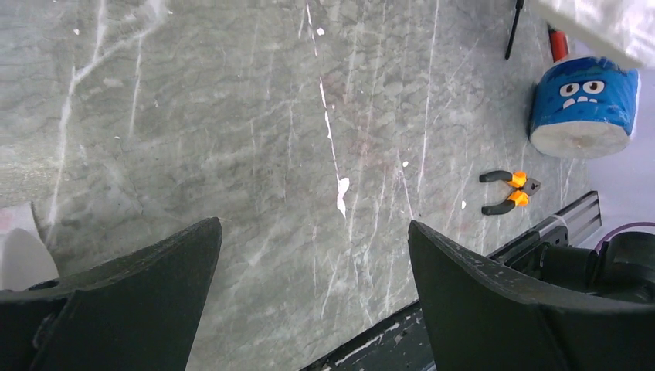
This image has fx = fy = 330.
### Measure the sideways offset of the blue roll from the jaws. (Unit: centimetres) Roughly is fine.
right by 33 cm

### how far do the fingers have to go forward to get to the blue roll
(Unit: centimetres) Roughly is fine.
roughly 28 cm

